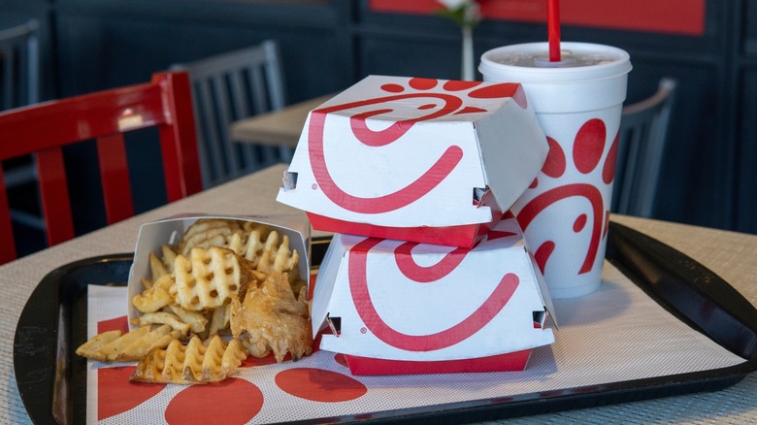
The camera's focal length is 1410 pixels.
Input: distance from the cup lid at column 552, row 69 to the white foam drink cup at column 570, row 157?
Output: approx. 59mm
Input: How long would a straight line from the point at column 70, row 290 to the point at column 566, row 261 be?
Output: approx. 341mm
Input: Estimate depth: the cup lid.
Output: approx. 861mm
